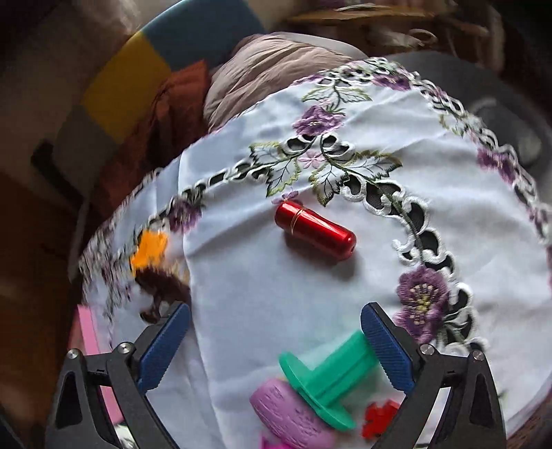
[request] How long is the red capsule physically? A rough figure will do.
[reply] 7 cm
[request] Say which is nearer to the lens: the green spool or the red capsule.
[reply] the green spool
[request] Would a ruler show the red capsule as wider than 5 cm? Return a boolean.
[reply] false
